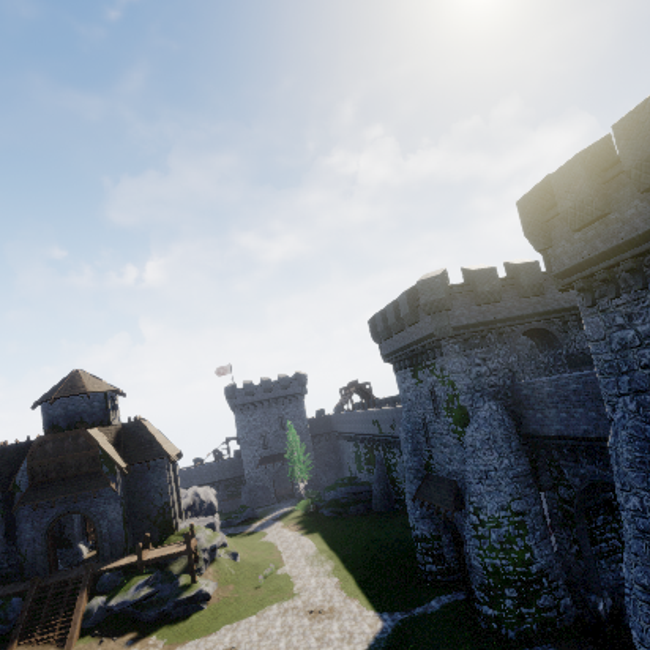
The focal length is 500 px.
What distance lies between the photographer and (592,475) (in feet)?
68.0

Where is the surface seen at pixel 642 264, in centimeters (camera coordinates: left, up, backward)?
(-843, 160, -1279)

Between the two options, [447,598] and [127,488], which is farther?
[127,488]

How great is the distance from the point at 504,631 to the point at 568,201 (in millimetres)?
19425

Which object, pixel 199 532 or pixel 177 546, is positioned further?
pixel 199 532

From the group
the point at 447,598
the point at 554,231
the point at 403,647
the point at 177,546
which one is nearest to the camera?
the point at 554,231

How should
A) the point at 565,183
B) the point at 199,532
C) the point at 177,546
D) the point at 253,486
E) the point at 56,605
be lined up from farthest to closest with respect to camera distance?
the point at 253,486
the point at 199,532
the point at 177,546
the point at 56,605
the point at 565,183

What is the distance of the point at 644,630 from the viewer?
13321 mm

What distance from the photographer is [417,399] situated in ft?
102

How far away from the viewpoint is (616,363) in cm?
1426

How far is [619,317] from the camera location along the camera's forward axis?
13.9m

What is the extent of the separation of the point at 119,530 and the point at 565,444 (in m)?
29.6

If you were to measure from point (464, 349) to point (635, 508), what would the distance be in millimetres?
12462

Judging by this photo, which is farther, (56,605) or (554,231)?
(56,605)

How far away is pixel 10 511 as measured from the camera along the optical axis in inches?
1479

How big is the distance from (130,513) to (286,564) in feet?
40.7

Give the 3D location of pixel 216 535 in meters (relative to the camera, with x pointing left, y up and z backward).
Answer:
(8.07, -16.03, -39.15)

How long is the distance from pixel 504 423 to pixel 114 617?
987 inches

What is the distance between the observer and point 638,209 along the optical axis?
12097 millimetres

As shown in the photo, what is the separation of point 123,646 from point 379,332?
22.9 metres

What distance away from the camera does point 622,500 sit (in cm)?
1411

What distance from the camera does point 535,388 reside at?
2318 centimetres

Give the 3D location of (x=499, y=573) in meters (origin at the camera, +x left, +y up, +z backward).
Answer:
(-8.09, -11.46, -22.83)
